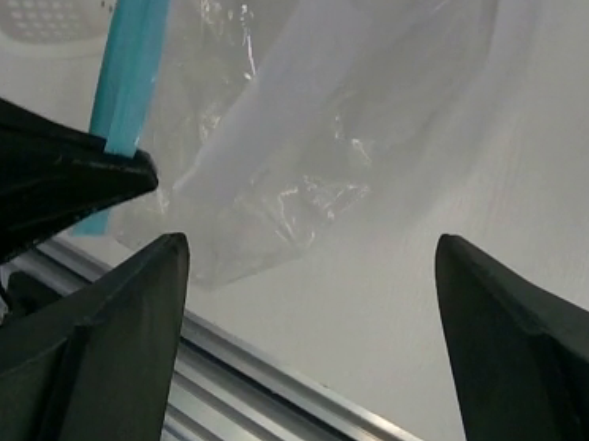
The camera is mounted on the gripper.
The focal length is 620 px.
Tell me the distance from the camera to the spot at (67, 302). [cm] 10.3 centimetres
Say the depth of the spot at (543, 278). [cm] 34.1 centimetres
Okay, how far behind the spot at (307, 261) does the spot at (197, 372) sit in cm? 7.2 centimetres
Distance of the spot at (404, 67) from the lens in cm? 37.6 centimetres
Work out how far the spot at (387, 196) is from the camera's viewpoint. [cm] 39.3 centimetres
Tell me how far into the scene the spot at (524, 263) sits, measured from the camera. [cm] 34.7 centimetres
